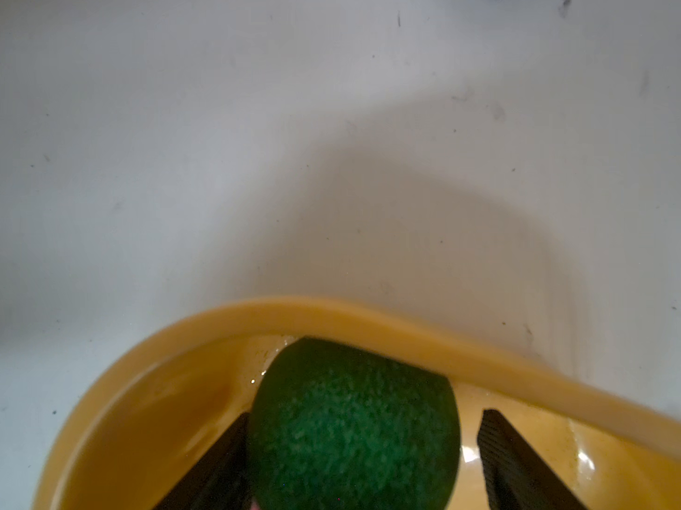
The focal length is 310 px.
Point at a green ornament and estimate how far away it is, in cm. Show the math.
Pixel: (353, 444)
Edge pixels: (247, 437), (460, 437)
Size in pixels = 460 − 247 = 213 px
True size ≈ 5.6 cm
Depth = focal length × true size / size in pixels = 310 × 5.6 / 213 = 8.2 cm
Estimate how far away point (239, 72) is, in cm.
11.6
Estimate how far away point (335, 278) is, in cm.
11.8
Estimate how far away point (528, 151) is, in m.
0.114
